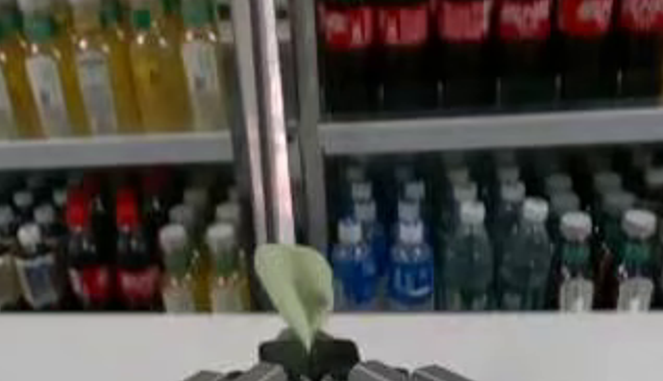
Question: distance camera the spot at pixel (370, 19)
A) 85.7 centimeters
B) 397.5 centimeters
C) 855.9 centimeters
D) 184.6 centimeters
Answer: A

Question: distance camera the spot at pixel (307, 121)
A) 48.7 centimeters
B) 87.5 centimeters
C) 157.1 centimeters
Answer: B

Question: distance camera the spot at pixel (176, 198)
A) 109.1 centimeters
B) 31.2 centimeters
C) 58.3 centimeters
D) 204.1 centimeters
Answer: A

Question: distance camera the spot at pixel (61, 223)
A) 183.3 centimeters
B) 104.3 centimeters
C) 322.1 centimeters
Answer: B

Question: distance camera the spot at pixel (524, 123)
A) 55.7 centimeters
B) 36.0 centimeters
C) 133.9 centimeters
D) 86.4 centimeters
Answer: D

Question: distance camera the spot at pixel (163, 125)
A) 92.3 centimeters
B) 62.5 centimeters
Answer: A

